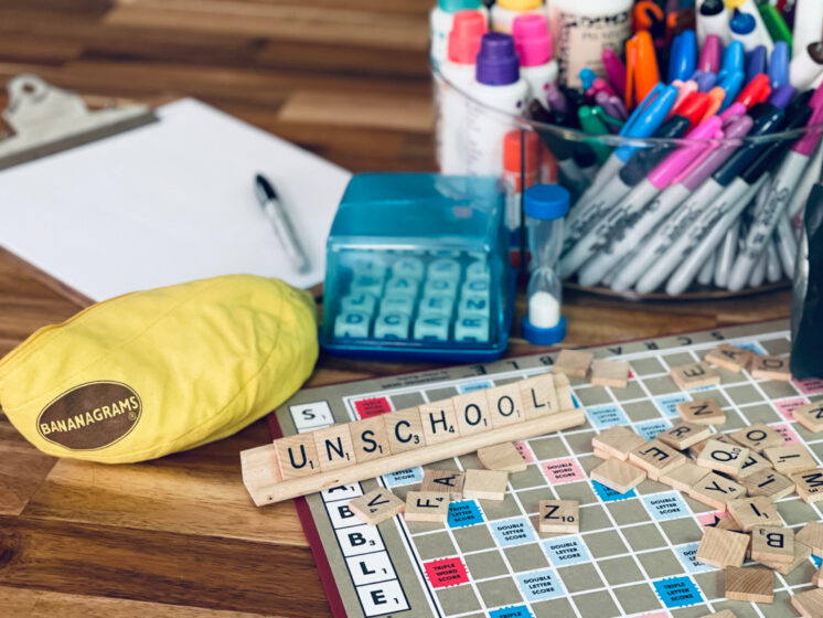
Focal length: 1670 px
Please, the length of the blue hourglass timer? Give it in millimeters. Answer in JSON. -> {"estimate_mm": 88}
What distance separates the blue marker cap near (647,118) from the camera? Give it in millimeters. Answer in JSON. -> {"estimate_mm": 895}
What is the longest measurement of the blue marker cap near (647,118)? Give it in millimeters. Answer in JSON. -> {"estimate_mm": 47}
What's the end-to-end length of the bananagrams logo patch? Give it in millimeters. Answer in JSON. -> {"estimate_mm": 51}
